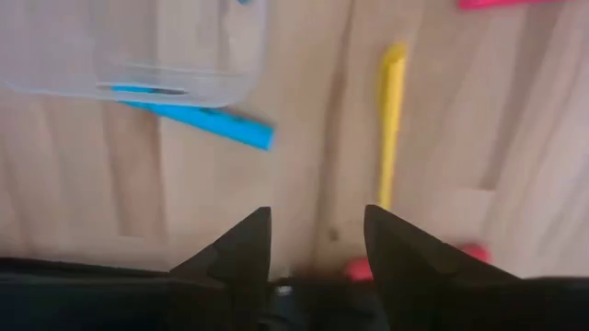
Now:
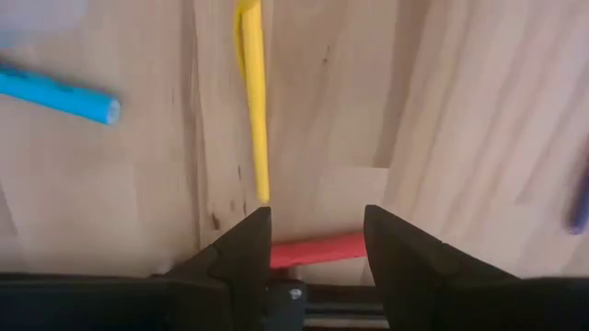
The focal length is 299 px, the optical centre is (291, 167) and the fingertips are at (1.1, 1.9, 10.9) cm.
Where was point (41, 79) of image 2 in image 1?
[226, 115]
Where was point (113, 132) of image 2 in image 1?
[267, 157]
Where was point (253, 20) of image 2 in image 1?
[397, 70]
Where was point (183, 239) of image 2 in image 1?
[302, 249]
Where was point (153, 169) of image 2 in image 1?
[289, 189]
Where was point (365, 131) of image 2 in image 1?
[476, 157]
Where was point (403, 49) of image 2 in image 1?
[518, 87]
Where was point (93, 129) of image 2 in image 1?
[252, 153]
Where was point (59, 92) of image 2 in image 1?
[236, 124]
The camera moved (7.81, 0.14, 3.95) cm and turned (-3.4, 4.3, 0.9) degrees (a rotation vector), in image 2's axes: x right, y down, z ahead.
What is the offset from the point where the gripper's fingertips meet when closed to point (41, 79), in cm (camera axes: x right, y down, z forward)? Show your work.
In image 1: (226, 115)
Lens distortion: small
Without the rotation = (226, 115) rotated by (3.4, -4.3, -0.9) degrees = (200, 97)
Shift in x = 200 − 41 = 159 px
Pixels from centre = 200 − 291 = -91 px
Depth = (focal length × move right − pixels from centre × move ahead) / shift = (299 × 7.81 − (-91) × 3.95) / 159 = (2335.19 − (-359.45)) / 159 = 2694.64 / 159 = 16.9 cm
Right of the camera ≈ -14.3 cm
Down from the camera ≈ -5.1 cm
Offset = (right, down, depth) − fingertips = (-14.3, -5.1, 16.9) − (1.1, 1.9, 10.9) = (-15.4, -7.0, 6.0) cm
Would the fingertips close on that exact spot? no
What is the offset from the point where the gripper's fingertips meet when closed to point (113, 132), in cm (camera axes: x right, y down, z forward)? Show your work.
In image 1: (267, 157)
Lens distortion: small
Without the rotation = (267, 157) rotated by (3.4, -4.3, -0.9) degrees = (244, 140)
Shift in x = 244 − 113 = 131 px
Pixels from centre = 244 − 291 = -47 px
Depth = (focal length × move right − pixels from centre × move ahead) / shift = (299 × 7.81 − (-47) × 3.95) / 131 = (2335.19 − (-185.65)) / 131 = 2520.84 / 131 = 19.2 cm
Right of the camera = (x − centre x) × depth / focal length = (113 − 291) × 19.2 / 299 = -11.4 cm
Down from the camera = (y − centre y) × depth / focal length = (132 − 167) × 19.2 / 299 = -2.2 cm
Offset = (right, down, depth) − fingertips = (-11.4, -2.2, 19.2) − (1.1, 1.9, 10.9) = (-12.5, -4.1, 8.3) cm
Would the fingertips close on that exact spot? no
